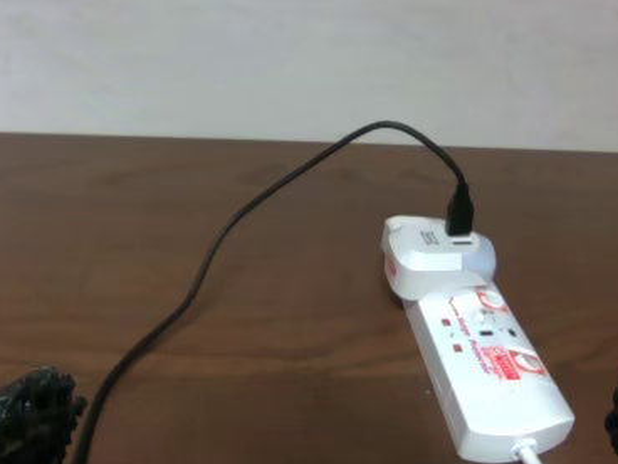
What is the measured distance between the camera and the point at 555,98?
62.3 centimetres

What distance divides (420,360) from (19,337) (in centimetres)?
25.2

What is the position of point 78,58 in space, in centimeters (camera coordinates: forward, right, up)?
(55.9, -23.6, 17.8)

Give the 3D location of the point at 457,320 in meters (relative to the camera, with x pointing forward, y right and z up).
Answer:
(0.339, 0.093, -0.055)

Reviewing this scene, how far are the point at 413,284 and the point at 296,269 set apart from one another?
0.105m

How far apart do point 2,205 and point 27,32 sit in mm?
186

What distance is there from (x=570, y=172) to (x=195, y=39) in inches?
17.11

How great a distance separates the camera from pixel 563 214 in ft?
1.696

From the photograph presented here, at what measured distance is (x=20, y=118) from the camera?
0.588 meters

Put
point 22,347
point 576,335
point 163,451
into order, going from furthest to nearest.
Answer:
point 576,335, point 22,347, point 163,451

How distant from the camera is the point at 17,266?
0.410 metres

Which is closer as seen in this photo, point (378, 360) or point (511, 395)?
point (511, 395)

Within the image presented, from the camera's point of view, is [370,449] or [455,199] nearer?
[370,449]

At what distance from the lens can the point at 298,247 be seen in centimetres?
44.6

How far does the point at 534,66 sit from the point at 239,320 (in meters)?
0.453

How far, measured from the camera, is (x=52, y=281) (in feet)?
1.299

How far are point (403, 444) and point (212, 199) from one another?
295 millimetres

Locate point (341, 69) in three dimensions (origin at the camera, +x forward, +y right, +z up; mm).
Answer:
(586, 36, 176)

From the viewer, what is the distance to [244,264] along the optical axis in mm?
424

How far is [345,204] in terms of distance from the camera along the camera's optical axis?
0.514 metres

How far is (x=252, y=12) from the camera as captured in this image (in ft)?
1.801

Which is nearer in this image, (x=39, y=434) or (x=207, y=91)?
(x=39, y=434)

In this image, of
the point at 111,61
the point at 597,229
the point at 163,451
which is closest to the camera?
the point at 163,451
